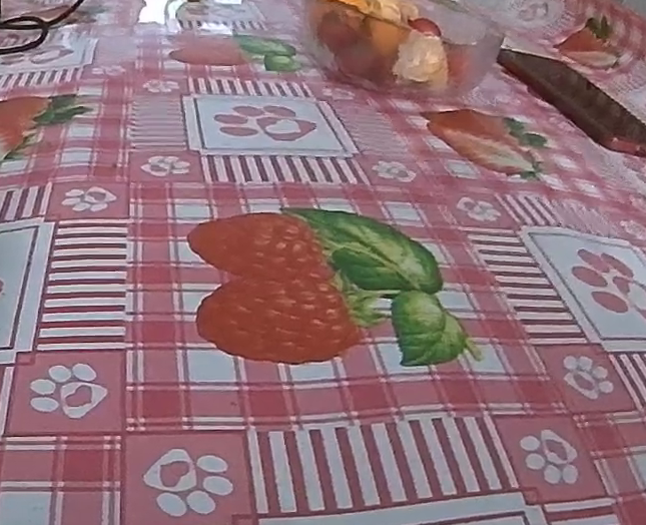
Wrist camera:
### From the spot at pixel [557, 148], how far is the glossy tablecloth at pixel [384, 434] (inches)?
10.1in

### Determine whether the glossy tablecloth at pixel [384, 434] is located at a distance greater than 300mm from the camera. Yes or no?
No

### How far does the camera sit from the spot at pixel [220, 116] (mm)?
292mm

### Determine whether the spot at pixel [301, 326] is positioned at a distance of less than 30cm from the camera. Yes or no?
Yes

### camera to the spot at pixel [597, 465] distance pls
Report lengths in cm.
15.5cm

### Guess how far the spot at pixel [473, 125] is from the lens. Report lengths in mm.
339mm

